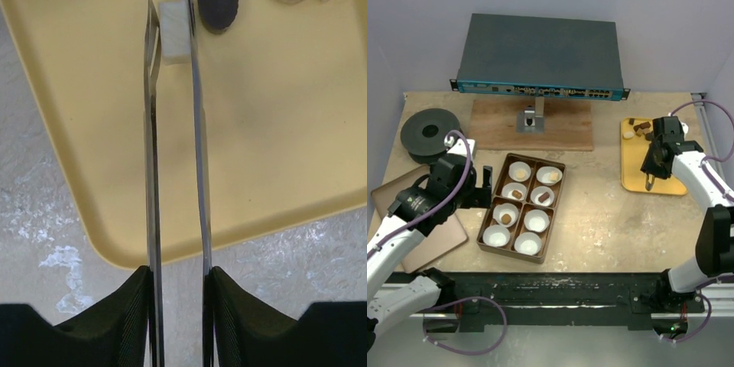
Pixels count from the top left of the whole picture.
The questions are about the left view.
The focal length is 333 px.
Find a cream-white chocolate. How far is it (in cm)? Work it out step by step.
Pixel: (175, 42)
Edge pixels: (160, 33), (189, 31)
Span in the image = √((189 - 160)² + (33 - 31)²) = 29 px
True span ≈ 1.8 cm
Depth = focal length × true span / span in the image = 333 × 1.8 / 29 = 20.7 cm
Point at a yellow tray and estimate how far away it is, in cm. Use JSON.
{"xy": [285, 153], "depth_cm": 22.8}
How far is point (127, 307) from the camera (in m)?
0.090
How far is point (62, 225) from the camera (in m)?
0.247
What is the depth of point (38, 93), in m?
0.222
